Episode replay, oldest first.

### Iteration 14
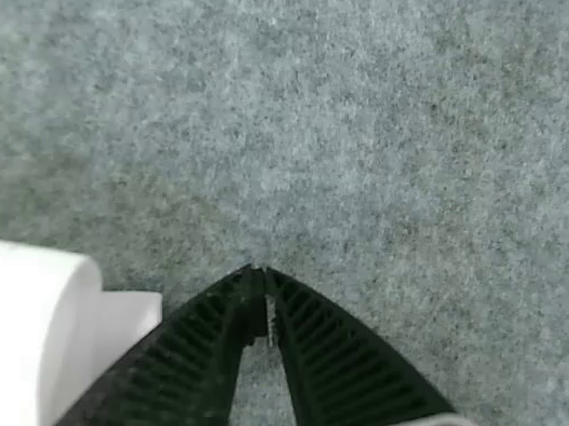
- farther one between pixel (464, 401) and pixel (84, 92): Pixel (464, 401)
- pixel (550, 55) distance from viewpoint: 14.7 centimetres
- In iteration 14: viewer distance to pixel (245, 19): 12.8 centimetres

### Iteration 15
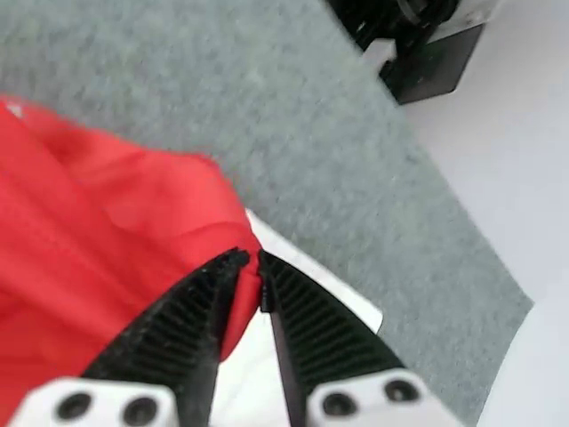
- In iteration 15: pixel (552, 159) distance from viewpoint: 59.9 centimetres
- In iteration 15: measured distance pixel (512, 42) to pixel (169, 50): 76.9 centimetres
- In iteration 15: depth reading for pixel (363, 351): 9.1 centimetres
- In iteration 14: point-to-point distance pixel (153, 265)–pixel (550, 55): 12.7 centimetres
